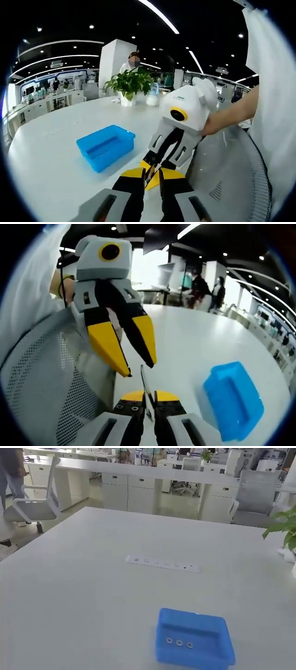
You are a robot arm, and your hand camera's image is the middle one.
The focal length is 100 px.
Would you say pixel x=92, y=295 sits under 4.8 centimetres away from the camera?
no
Compute the depth of pixel x=177, y=407 in camera coordinates. (in cm) Round it. Tell me briefly.
6 centimetres from the camera.
Let me know how far beyond pixel x=210, y=367 pixel x=204, y=333 sits along the viewing direction. (in cm) Round it. Tell me briefly.
16 centimetres farther.
So how far away from us is pixel x=138, y=278 in this picture, in cm? Round it. Tell me briefly.
Pixel x=138, y=278 sits about 327 centimetres away.
